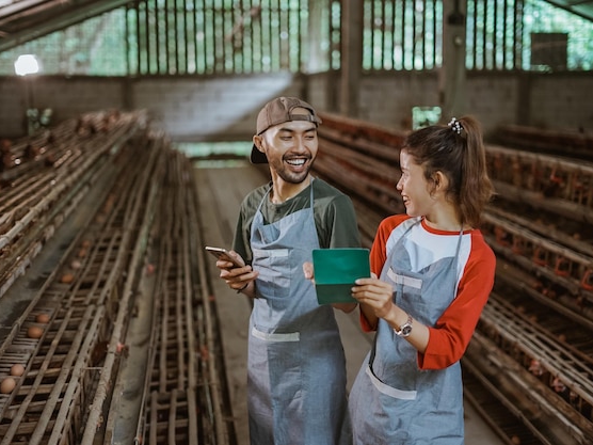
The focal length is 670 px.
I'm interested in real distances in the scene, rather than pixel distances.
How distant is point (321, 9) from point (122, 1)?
422 cm

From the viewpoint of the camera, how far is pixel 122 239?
489cm

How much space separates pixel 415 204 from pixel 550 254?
2668 millimetres

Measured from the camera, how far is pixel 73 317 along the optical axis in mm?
3334

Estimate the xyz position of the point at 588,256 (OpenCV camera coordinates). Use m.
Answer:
(1.64, 0.19, 3.76)

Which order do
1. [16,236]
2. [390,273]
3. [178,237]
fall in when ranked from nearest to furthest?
[390,273] < [16,236] < [178,237]

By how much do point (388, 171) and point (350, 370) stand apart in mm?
3499

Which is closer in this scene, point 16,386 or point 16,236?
point 16,386

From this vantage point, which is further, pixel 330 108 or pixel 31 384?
pixel 330 108

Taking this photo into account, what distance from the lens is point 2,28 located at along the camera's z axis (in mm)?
12116

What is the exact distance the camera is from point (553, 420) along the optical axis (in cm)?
320

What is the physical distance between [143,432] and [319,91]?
12.4 m

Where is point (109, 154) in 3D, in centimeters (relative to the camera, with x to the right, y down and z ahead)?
(-196, -71, 700)

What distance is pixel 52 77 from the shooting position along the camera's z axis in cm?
1460

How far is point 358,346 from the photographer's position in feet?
14.3

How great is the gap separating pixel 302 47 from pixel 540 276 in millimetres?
11991

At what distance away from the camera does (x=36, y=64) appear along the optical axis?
8755 millimetres

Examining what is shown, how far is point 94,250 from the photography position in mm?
4667

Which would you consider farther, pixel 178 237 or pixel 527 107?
pixel 527 107

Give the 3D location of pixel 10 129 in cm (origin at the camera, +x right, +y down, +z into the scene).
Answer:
(-631, -204, 1474)

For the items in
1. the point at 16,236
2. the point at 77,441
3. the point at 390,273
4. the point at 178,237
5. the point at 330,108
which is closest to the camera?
the point at 390,273

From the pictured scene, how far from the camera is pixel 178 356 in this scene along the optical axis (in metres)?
3.80

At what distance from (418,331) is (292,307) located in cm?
59
